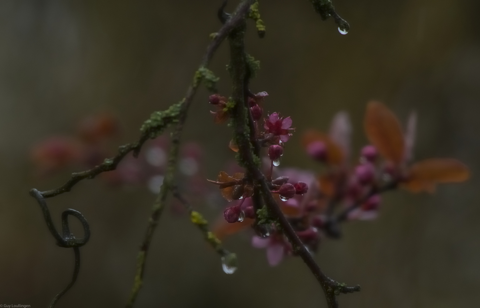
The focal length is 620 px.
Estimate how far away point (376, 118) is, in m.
0.284
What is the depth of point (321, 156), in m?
0.308
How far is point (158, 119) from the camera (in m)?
0.172
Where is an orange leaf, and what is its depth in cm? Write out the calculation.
Pixel: (435, 173)
Endpoints: (403, 183), (467, 167)
Span in pixels = sqrt((467 - 403)^2 + (183 - 167)^2) = 66 px
True span: about 3.0 cm
Distance = focal length * true span / span in pixels = 620 * 3.0 / 66 = 28.2 cm
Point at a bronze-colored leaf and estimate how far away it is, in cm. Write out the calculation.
Pixel: (384, 132)
Endpoints: (370, 101), (399, 163)
Span in pixels = sqrt((399 - 370)^2 + (163 - 101)^2) = 68 px
True span: about 3.1 cm
Distance = focal length * true span / span in pixels = 620 * 3.1 / 68 = 28.3 cm
